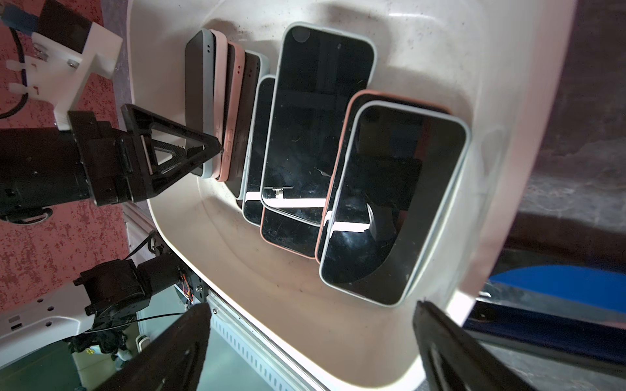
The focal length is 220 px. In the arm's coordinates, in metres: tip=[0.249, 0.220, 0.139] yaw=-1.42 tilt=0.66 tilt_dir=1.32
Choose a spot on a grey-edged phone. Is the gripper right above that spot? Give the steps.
Grey-edged phone: at (393, 199)
Spot straight below the gripper: (383, 235)
Error right in the image ≈ 0.005 m
Error up in the image ≈ 0.029 m
Image right, in the arm's axes = (cos(yaw), sin(yaw)) = (cos(-1.42), sin(-1.42)) = (0.150, -0.989)
Image up, in the arm's axes = (-sin(yaw), cos(yaw)) = (0.989, 0.150)
Move = error right · image right + error up · image up = 0.005 · (0.150, -0.989) + 0.029 · (0.989, 0.150) = (0.029, -0.001) m
Target = tip + move = (0.249, 0.220) + (0.029, -0.001) = (0.278, 0.219) m
Length of the move = √(0.029² + (-0.001)²) = 0.029 m
Lined up (within 0.02 m)? 0.029 ≥ 0.02, so no
